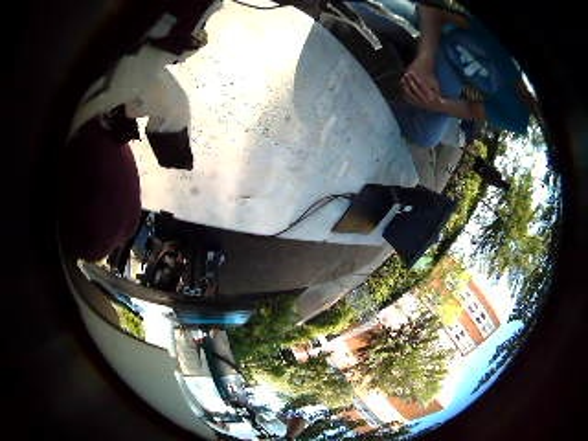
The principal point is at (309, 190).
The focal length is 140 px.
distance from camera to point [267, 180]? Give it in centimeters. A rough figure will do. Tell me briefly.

34 cm or so.

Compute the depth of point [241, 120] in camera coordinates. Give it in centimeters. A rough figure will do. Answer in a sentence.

I'd estimate 23 cm.

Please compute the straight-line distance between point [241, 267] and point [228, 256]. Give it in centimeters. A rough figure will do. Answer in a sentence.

I get 22 cm.

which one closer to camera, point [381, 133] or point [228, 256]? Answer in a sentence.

Point [381, 133] is closer to the camera.

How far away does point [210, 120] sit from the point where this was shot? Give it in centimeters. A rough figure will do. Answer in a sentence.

That's 21 cm.

